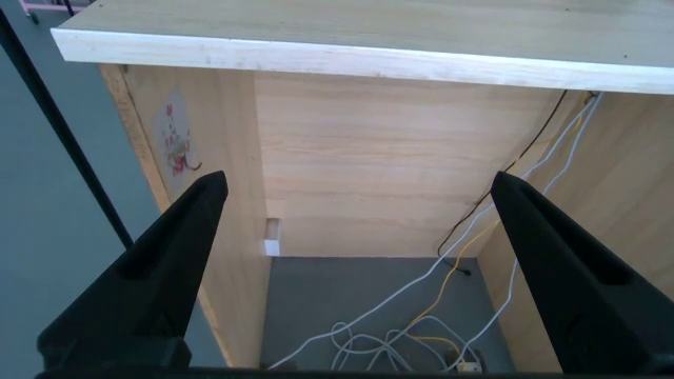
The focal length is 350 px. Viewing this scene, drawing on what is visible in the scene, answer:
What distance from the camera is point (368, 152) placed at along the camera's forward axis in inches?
34.75

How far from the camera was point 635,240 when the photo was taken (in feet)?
2.24

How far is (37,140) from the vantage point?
4.562 ft

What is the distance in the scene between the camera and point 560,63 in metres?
0.23

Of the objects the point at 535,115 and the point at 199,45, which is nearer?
the point at 199,45

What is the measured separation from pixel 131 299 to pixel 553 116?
0.95 m

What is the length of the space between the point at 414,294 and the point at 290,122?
698mm

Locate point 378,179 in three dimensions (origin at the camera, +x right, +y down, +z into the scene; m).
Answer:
(0.123, -0.056, 0.955)

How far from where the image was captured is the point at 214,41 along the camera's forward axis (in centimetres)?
21.0

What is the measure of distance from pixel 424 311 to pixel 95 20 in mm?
1105

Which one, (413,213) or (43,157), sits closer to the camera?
(413,213)

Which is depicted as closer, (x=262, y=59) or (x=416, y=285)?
(x=262, y=59)

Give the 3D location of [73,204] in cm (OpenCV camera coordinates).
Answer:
(-89.3, 1.3, 120.3)

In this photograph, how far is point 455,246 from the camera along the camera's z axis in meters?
1.20

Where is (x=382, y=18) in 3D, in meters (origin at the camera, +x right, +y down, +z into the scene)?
(0.034, -0.126, 0.241)

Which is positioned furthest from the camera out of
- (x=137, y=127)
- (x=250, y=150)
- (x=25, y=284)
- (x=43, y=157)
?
(x=43, y=157)

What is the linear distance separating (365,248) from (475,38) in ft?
3.27

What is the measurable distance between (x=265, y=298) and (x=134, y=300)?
40.24 inches

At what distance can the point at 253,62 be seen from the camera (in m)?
0.22

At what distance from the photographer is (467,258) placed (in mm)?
1241

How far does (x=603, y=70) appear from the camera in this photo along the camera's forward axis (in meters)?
0.23

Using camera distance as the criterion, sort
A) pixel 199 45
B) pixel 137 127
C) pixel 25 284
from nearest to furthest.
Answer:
1. pixel 199 45
2. pixel 137 127
3. pixel 25 284

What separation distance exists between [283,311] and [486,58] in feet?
3.25
